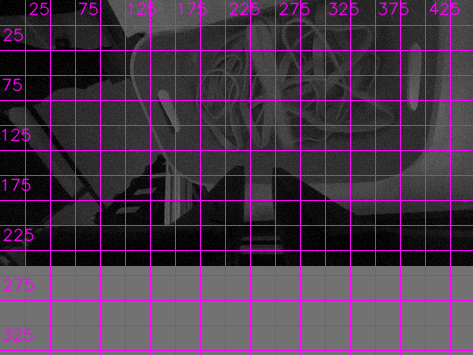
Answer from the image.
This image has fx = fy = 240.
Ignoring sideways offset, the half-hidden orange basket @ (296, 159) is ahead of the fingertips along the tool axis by 0.05 m.
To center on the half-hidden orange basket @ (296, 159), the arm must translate right.
